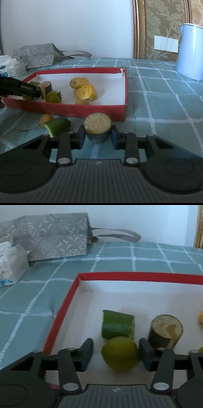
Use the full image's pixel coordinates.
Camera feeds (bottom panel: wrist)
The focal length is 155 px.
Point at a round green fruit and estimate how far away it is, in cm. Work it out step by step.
Pixel: (120, 354)
Edge pixels: (104, 361), (137, 346)
Size in the image = sqrt((137 - 104)^2 + (361 - 346)^2) = 36 px
Physical size ≈ 3.2 cm
Depth = focal length * physical size / size in the image = 155 * 3.2 / 36 = 13.8 cm
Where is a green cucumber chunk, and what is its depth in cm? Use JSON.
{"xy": [118, 325], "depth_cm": 15.8}
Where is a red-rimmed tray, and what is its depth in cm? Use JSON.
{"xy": [60, 316], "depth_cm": 17.9}
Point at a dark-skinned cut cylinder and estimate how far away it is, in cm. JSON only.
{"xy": [166, 330], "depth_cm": 14.9}
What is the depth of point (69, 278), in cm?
30.7
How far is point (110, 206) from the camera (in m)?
0.570
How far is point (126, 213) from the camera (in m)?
0.588
